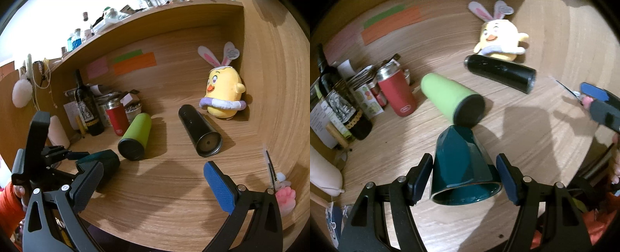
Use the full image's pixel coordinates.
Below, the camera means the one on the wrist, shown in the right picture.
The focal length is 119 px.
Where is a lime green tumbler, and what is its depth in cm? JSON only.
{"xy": [449, 99], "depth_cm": 18.6}
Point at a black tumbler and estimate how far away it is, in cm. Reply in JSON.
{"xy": [501, 73], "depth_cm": 25.8}
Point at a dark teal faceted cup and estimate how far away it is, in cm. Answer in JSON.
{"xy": [463, 164], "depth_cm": 9.5}
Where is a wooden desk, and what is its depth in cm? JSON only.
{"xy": [523, 135], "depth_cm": 18.6}
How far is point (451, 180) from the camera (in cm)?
8.6
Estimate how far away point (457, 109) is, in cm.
17.3
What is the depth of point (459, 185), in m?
0.08
